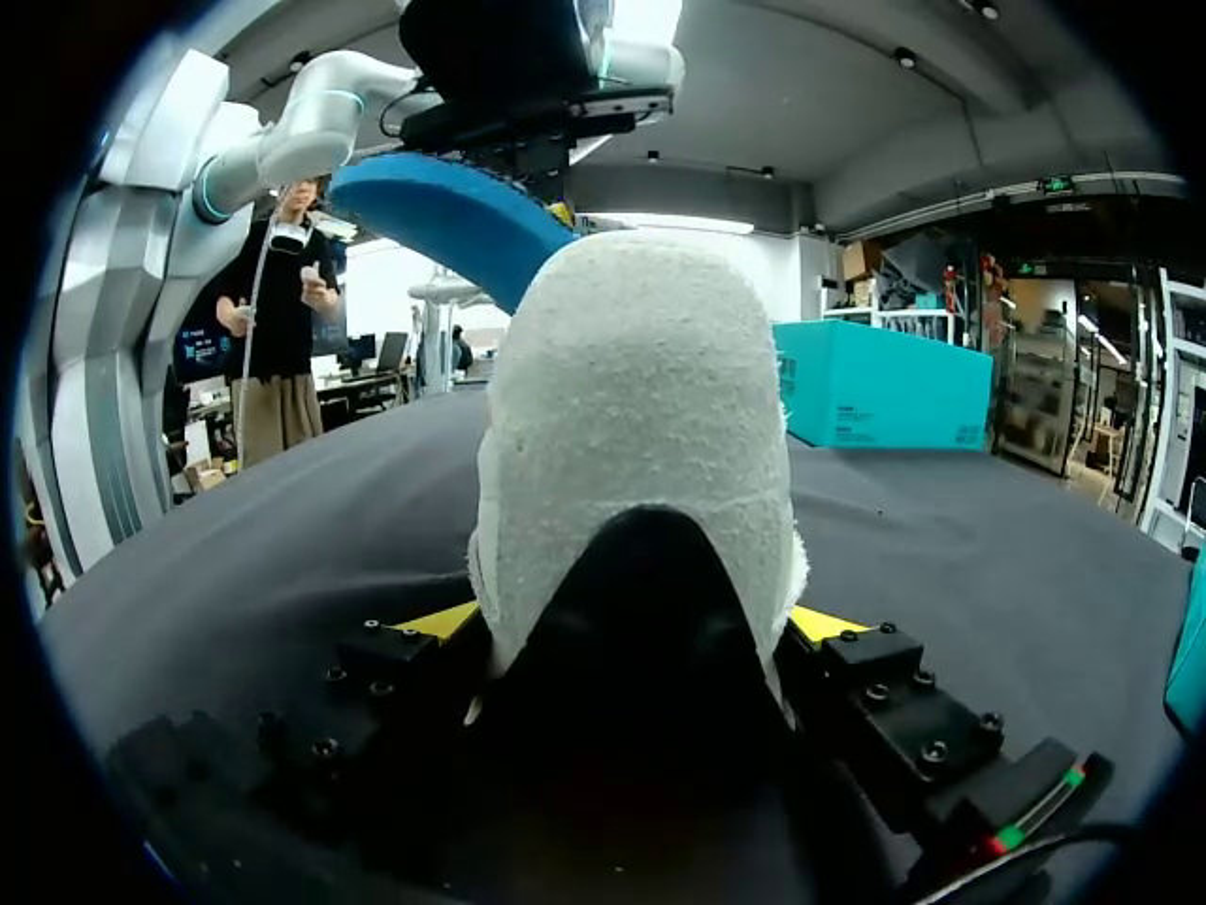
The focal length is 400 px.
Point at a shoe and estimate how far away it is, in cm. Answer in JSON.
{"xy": [634, 413], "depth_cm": 7.0}
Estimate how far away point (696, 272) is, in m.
0.072
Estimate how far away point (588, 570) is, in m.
0.068
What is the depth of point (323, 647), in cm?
10.3
